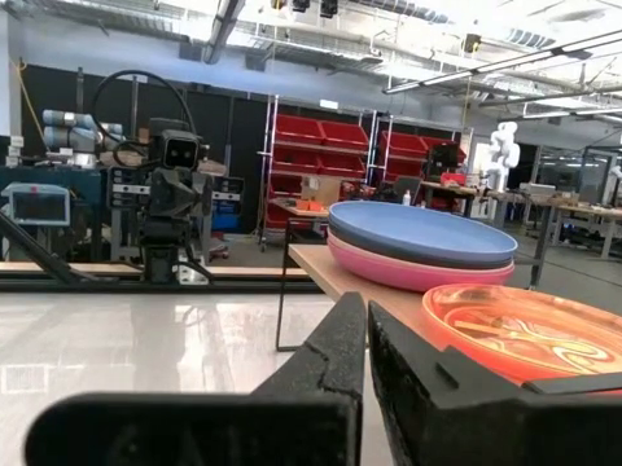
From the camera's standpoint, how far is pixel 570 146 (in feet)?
17.883

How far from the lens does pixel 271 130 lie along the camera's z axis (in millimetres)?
4341

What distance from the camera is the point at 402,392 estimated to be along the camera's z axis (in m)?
0.071

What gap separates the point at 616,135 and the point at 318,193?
453.6cm

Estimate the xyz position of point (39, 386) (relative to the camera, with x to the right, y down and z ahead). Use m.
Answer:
(-0.275, 0.156, 0.426)

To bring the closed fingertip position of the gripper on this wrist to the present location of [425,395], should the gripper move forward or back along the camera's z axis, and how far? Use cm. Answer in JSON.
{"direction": "back", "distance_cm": 4.9}

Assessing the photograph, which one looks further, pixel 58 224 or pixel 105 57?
pixel 105 57

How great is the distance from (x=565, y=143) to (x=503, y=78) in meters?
1.247

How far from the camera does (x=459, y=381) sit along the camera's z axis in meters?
0.062

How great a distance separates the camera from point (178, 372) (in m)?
0.480

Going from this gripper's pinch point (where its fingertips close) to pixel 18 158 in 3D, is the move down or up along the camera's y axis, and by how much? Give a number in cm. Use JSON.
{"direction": "up", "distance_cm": 44.9}

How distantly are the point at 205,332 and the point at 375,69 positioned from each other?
5.003 meters

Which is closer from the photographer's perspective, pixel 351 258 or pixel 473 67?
pixel 351 258

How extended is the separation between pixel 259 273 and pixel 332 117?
4.007 metres

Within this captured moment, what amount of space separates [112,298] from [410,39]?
487.5 centimetres

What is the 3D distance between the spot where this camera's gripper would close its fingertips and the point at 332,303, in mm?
652

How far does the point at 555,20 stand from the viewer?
13.586 ft

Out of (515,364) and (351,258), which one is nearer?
(515,364)

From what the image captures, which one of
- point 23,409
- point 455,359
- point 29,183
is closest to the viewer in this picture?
point 455,359

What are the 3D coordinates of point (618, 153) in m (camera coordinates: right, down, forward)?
(3.997, -1.035, 5.342)

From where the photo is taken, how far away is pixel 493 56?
486.0 centimetres

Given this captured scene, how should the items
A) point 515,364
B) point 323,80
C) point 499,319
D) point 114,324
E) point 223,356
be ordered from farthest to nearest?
point 323,80
point 114,324
point 223,356
point 499,319
point 515,364

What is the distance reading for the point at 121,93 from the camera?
4.157 m

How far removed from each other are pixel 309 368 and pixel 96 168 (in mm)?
2771

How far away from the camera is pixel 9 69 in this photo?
4244 mm

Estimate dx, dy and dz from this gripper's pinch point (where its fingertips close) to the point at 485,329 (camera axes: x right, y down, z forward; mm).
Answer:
(115, 51, 194)

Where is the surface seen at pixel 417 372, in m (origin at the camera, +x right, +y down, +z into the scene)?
(0.017, 0.022, 0.065)
